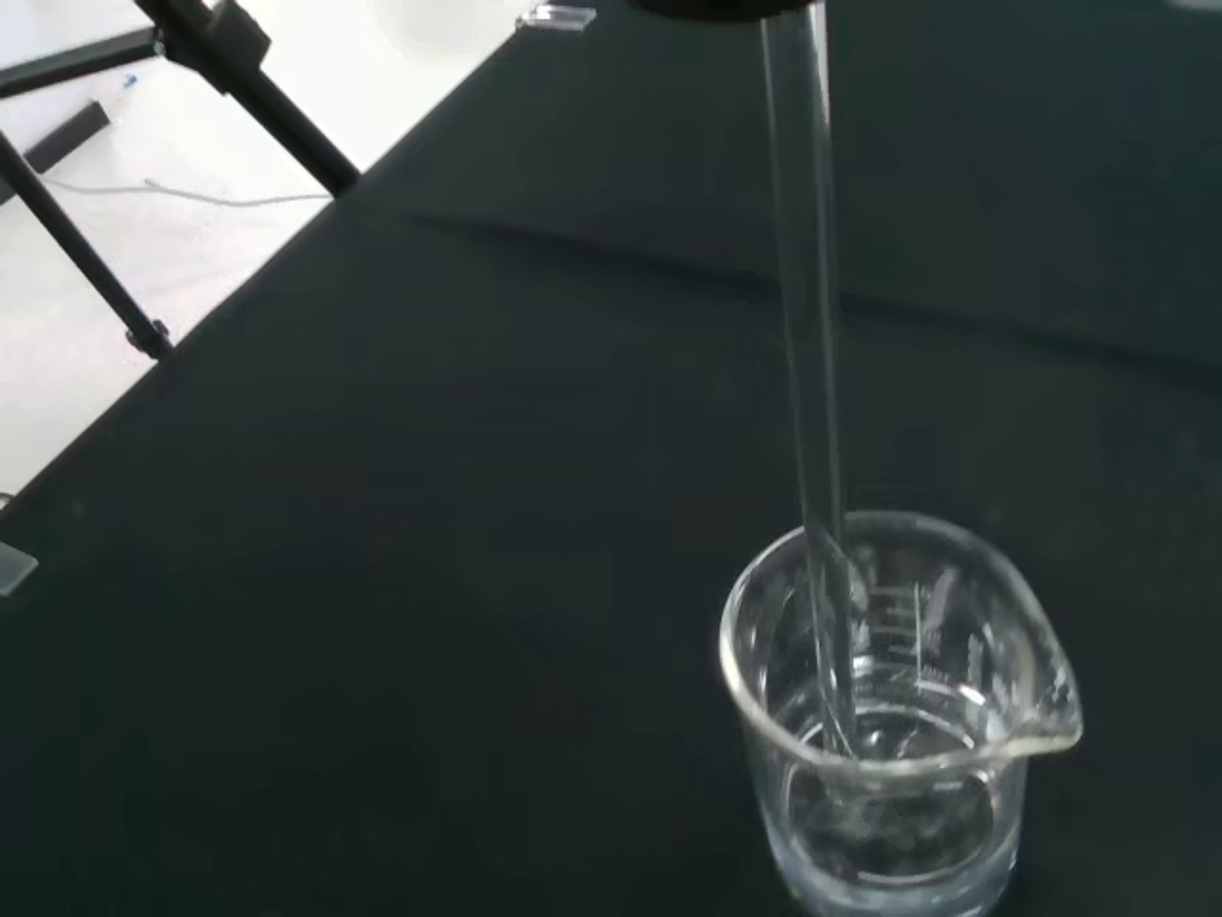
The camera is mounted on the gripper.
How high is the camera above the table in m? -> Roughly 0.313 meters.
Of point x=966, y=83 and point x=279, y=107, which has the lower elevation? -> Point x=966, y=83.
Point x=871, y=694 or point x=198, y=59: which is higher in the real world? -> Point x=198, y=59.
